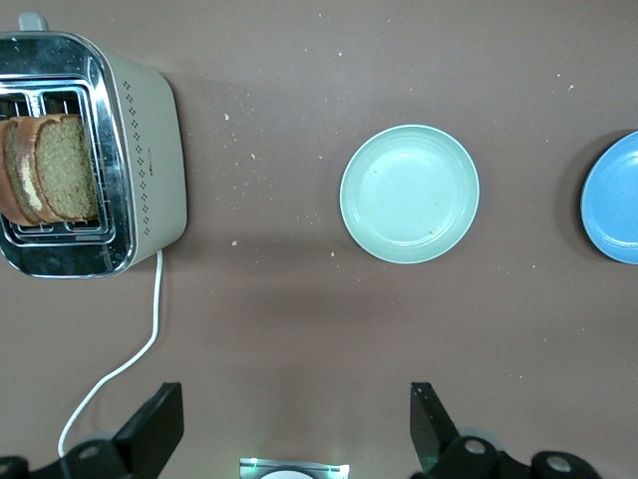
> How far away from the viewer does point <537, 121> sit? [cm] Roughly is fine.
The camera is 54 centimetres from point <537, 121>.
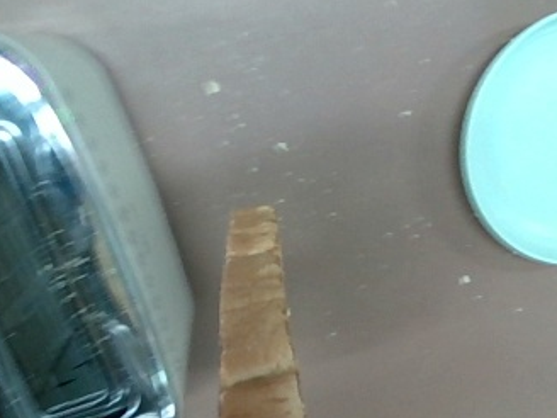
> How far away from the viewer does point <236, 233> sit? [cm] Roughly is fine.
The camera is 18 centimetres from point <236, 233>.
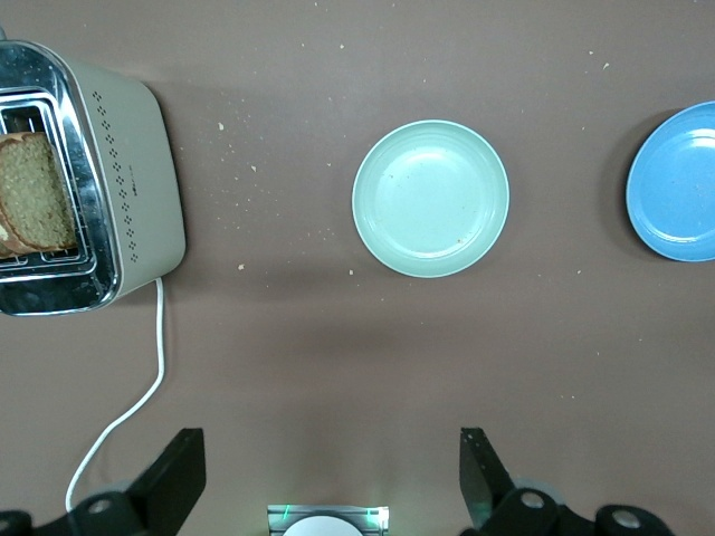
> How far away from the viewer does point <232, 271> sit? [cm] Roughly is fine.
The camera is 60 centimetres from point <232, 271>.
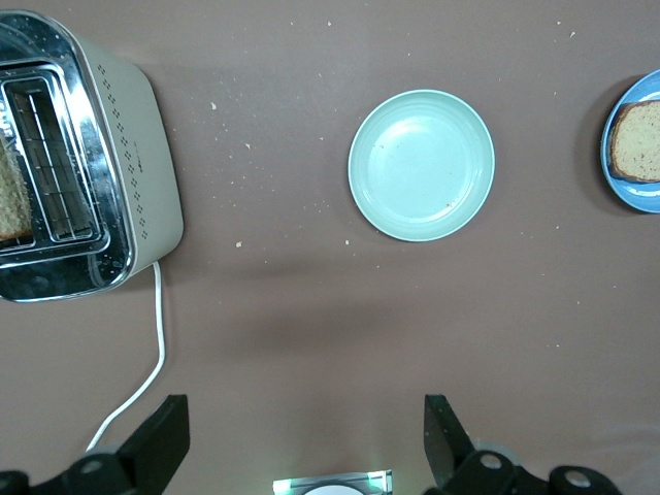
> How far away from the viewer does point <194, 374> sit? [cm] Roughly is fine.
The camera is 60 centimetres from point <194, 374>.
